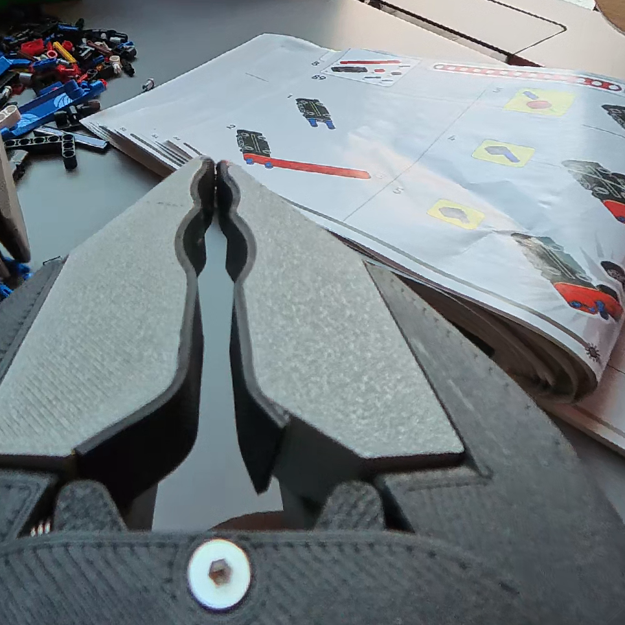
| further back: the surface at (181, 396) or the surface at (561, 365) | The surface at (561, 365). |
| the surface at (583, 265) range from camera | 22 centimetres. |
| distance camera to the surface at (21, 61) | 30 centimetres. |
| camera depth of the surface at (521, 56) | 43 centimetres. |
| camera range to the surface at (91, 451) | 6 centimetres. |
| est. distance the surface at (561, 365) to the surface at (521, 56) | 32 centimetres. |
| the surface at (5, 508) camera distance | 6 centimetres. |
